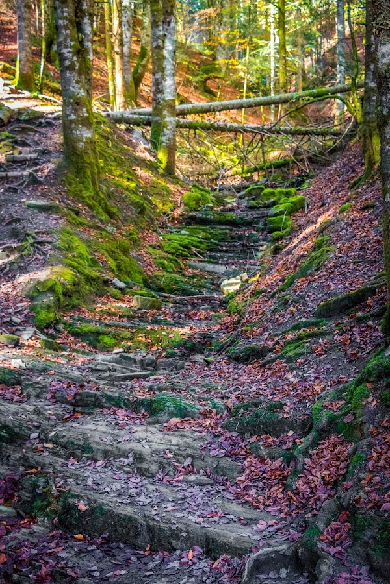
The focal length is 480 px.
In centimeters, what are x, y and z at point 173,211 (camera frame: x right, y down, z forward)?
(-74, -275, 1620)

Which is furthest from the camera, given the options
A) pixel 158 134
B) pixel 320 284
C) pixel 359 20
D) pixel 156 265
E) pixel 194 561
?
pixel 359 20

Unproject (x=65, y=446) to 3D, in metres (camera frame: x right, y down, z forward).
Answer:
(-1.37, 1.63, 5.04)

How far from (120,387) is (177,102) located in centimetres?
2672

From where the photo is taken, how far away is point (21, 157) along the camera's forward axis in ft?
41.6

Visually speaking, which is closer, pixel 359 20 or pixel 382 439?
pixel 382 439

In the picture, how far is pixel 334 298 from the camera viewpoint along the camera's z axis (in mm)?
6945

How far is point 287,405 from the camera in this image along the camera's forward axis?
204 inches

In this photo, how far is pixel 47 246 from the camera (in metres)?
9.89

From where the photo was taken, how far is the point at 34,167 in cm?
1250

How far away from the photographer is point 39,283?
28.2ft

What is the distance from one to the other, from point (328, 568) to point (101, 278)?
308 inches

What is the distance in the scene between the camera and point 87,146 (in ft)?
39.6

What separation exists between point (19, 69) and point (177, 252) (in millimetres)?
11223

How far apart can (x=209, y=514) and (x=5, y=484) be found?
190cm

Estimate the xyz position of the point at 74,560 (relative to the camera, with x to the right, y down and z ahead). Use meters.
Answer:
(-0.96, 2.15, 3.80)

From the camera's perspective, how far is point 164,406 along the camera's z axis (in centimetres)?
576

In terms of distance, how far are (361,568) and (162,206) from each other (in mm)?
13863

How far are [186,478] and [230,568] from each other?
3.68 feet

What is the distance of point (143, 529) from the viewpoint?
13.4 feet

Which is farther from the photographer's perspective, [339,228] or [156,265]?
[156,265]

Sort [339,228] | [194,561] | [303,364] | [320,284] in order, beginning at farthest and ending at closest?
[339,228] > [320,284] > [303,364] > [194,561]
